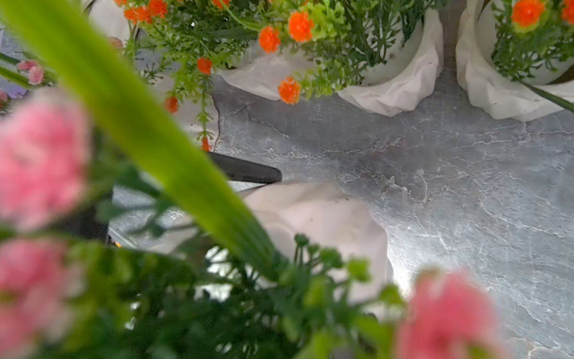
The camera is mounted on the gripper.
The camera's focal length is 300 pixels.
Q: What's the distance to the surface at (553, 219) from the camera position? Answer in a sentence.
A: The surface at (553, 219) sits about 19.7 centimetres away.
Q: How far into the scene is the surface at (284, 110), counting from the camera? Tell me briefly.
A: Maybe 30.2 centimetres.
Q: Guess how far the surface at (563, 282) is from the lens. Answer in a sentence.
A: It's roughly 19.6 centimetres from the lens.
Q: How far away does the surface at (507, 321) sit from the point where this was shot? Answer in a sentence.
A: It's about 21.6 centimetres away.
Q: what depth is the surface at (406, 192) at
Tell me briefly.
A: 24.9 centimetres or so.
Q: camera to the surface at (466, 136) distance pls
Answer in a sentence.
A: It's roughly 22.3 centimetres from the lens.
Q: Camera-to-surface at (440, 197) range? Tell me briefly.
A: Around 23.5 centimetres.
